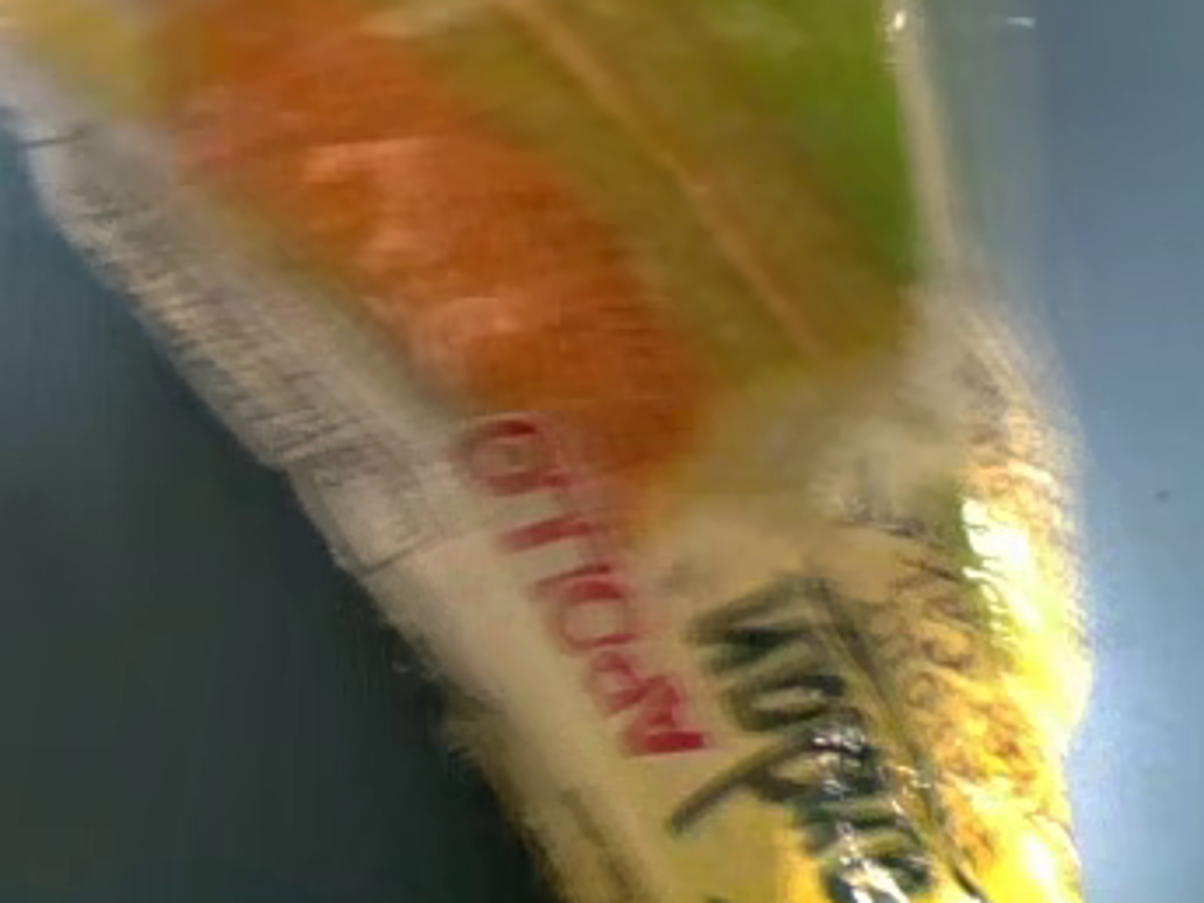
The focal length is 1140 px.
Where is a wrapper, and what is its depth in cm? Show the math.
Location: (512, 211)
Endpoints: (344, 561), (926, 74)
Size in the image = √((926 - 344)² + (561 - 74)²) = 759 px
Actual size ≈ 5.9 cm
Depth = focal length × actual size / size in the image = 1140 × 5.9 / 759 = 8.9 cm
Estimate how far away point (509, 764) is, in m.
0.082
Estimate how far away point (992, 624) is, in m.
0.094
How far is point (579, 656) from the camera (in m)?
0.081
